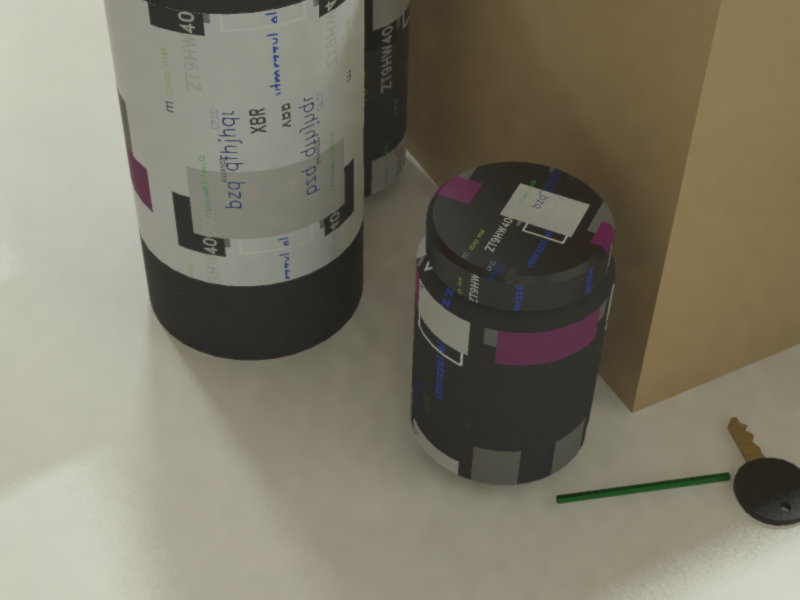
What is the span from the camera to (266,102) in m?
0.431

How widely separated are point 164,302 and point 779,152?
0.235 meters

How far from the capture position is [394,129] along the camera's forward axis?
56.5cm

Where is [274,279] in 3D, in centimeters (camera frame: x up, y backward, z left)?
(0.8, -48.6, 4.6)

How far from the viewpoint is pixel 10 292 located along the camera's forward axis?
0.538m

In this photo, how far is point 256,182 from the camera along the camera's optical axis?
0.453m

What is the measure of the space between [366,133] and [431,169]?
0.165 ft

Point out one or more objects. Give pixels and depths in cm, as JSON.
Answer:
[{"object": "key", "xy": [765, 482], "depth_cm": 47.2}, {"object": "jar", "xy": [510, 320], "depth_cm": 41.2}]

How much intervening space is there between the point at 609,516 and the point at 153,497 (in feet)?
0.527

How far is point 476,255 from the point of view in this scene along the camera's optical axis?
0.408 meters

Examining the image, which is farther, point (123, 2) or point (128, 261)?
point (128, 261)

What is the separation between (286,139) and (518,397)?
0.116 meters

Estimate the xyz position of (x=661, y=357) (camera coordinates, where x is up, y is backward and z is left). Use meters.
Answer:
(-0.021, -0.483, -0.096)

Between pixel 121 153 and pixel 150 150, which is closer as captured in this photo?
pixel 150 150

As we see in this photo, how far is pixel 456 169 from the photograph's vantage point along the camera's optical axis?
57.0 cm

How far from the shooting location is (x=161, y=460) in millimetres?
477

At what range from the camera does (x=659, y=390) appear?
1.631 ft

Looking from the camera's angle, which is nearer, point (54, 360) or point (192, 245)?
point (192, 245)
